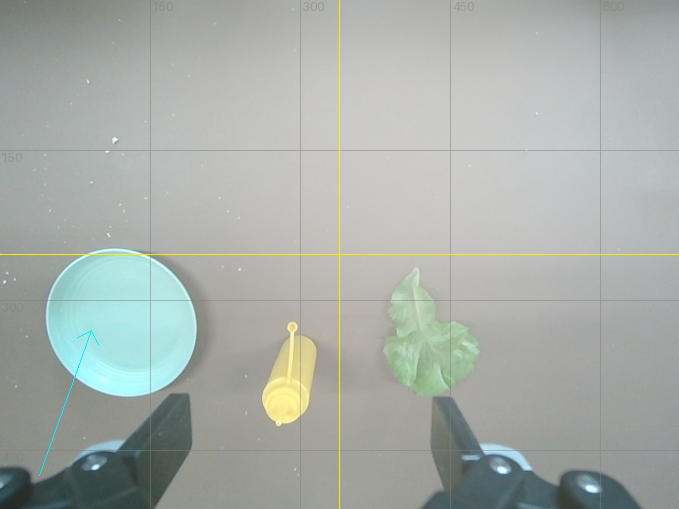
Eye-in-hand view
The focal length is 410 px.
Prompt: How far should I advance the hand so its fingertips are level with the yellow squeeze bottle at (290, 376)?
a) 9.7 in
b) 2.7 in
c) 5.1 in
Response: a

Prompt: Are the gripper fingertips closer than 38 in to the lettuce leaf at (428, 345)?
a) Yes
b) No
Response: a

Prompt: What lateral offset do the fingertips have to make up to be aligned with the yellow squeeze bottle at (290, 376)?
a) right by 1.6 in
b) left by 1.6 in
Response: b

